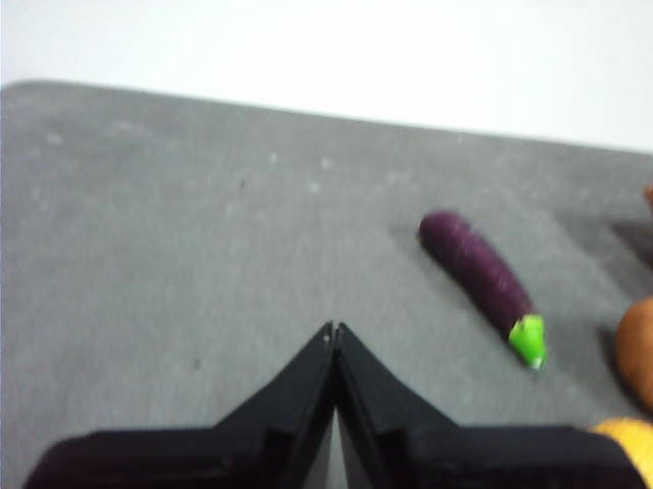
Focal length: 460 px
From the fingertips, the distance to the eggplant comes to twenty-five centimetres.
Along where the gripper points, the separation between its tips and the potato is fourteen centimetres.
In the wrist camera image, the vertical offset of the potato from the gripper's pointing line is ten centimetres down.
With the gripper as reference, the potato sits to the right.
